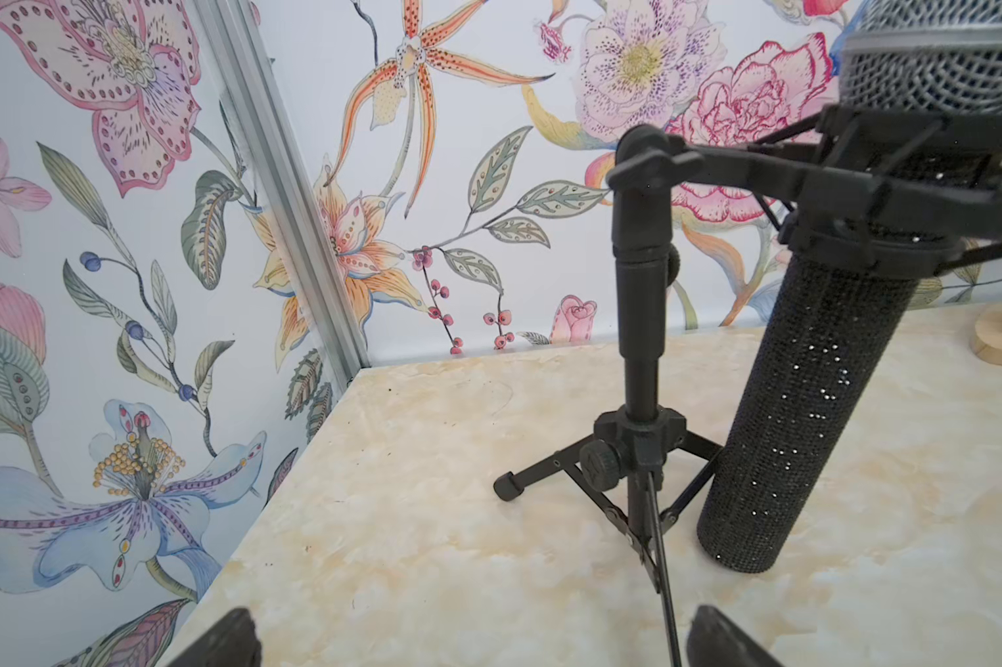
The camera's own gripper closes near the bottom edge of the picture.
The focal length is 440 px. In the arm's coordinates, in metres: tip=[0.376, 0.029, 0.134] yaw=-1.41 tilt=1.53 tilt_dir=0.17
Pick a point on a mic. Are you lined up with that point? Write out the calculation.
Mic: at (956, 58)
Spot straight below the gripper: below the picture
Offset right in the picture ≈ 0.141 m
Offset up in the picture ≈ 0.077 m
Picture right, in the arm's axes = (cos(yaw), sin(yaw)) = (cos(-1.41), sin(-1.41)) = (0.160, -0.987)
Picture up, in the arm's axes = (-sin(yaw), cos(yaw)) = (0.987, 0.160)
Move = offset right × picture right + offset up × picture up = 0.141 × (0.160, -0.987) + 0.077 × (0.987, 0.160) = (0.099, -0.127) m
Target = tip + move = (0.376, 0.029) + (0.099, -0.127) = (0.475, -0.098) m
Length of the move = √(0.099² + (-0.127)²) = 0.161 m
Lined up (within 0.02 m)? 0.161 ≥ 0.02, so no
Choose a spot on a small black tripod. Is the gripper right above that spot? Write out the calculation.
Small black tripod: at (636, 436)
Spot straight below the gripper: below the picture
Offset right in the picture ≈ 0.066 m
Offset up in the picture ≈ 0.102 m
Picture right, in the arm's axes = (cos(yaw), sin(yaw)) = (cos(-1.41), sin(-1.41)) = (0.160, -0.987)
Picture up, in the arm's axes = (-sin(yaw), cos(yaw)) = (0.987, 0.160)
Move = offset right × picture right + offset up × picture up = 0.066 × (0.160, -0.987) + 0.102 × (0.987, 0.160) = (0.111, -0.049) m
Target = tip + move = (0.376, 0.029) + (0.111, -0.049) = (0.487, -0.020) m
Length of the move = √(0.111² + (-0.049)²) = 0.121 m
Lined up (within 0.02 m)? 0.121 ≥ 0.02, so no
